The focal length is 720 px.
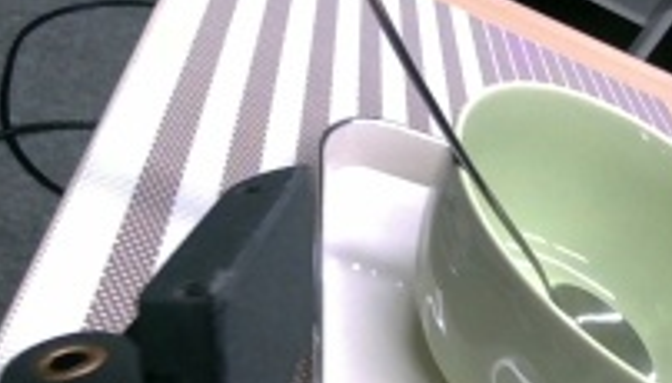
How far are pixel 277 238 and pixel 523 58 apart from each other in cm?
35.7

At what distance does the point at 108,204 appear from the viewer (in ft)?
0.706

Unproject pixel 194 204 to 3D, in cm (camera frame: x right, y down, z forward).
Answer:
(-4.1, 0.4, 22.8)

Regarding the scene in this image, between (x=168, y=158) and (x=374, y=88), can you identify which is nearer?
(x=168, y=158)

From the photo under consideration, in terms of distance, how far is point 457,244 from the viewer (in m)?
0.167

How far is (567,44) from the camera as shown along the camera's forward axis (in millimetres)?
459

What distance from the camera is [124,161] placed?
0.230 m

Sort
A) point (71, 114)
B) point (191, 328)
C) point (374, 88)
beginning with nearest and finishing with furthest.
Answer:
point (191, 328), point (374, 88), point (71, 114)

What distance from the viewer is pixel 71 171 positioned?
1.159 metres

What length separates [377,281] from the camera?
8.91 inches

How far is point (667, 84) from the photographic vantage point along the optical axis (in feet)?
1.587

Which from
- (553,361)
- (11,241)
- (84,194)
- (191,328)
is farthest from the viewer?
(11,241)

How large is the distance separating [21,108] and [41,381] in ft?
4.102

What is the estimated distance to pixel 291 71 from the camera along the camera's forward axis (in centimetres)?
30.3

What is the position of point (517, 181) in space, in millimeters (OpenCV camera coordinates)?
(59, -3, 230)

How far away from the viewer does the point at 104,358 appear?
0.065 m

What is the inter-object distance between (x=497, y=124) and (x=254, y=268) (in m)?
0.148

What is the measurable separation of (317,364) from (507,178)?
8.6 centimetres

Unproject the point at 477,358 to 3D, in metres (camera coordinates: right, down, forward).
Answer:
(0.034, 0.039, 0.169)

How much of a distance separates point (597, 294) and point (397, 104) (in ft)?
0.400

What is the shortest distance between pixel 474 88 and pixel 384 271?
15.7cm

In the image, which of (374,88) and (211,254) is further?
(374,88)

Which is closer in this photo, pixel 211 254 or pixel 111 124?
pixel 211 254
